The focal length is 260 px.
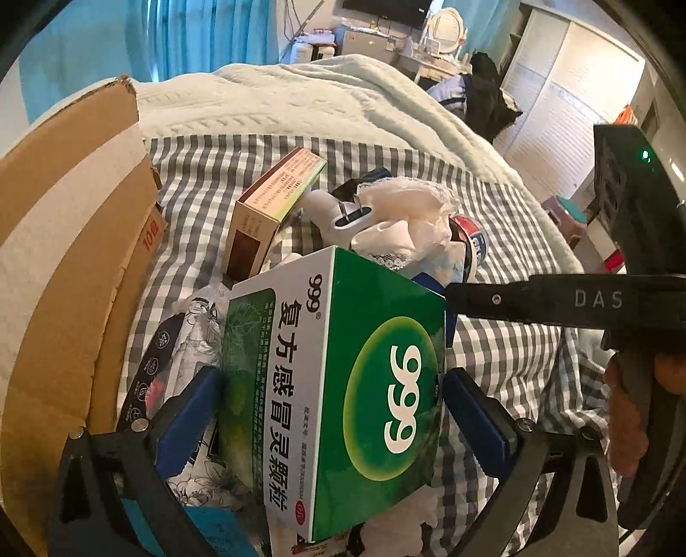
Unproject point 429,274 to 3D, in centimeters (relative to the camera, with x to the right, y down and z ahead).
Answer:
(6.2, -1.2, 16.2)

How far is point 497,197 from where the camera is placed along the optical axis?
0.333 metres

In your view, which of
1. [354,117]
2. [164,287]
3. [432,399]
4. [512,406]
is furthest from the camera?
[354,117]

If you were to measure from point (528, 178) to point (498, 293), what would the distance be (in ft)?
8.397

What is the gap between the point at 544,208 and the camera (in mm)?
1071

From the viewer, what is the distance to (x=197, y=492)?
0.274ft

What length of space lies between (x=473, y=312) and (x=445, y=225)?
2.36 inches

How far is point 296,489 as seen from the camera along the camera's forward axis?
6.6 centimetres

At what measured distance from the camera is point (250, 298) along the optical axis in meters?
0.106

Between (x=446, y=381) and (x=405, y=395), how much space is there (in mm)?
26

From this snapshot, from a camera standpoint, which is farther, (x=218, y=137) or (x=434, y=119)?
(x=434, y=119)

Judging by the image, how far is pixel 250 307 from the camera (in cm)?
10.4

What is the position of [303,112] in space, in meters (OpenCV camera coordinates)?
(-0.047, -0.287, 0.345)

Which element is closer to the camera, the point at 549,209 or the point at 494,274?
the point at 494,274

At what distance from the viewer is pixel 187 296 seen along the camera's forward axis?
0.159 m

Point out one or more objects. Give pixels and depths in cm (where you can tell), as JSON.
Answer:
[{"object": "cardboard box", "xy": [77, 257]}, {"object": "green box", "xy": [343, 385], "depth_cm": 7.3}]

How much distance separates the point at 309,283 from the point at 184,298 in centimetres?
12.0

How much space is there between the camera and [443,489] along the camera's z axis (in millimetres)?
147
